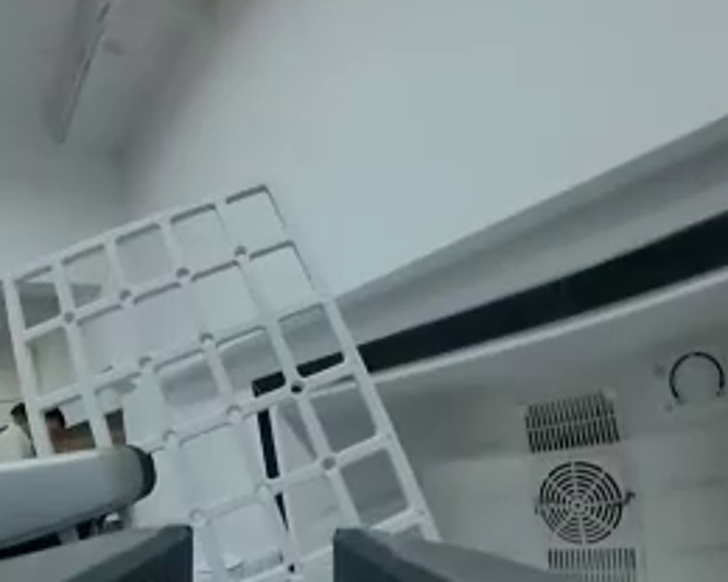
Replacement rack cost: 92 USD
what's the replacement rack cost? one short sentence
The replacement rack costs 92 USD.
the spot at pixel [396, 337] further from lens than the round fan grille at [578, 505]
No.
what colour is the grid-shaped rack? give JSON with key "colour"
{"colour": "white"}
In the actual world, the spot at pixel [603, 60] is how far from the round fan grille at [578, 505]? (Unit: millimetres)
In the real scene, the spot at pixel [603, 60] and the round fan grille at [578, 505] are separated by 850 mm, point to point.
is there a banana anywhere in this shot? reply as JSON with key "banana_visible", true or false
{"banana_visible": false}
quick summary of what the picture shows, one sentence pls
A tilted wrist-camera view of a white grid rack held up near the dark gripper fingers, with a pale panel with vent grilles on the right and white walls behind.
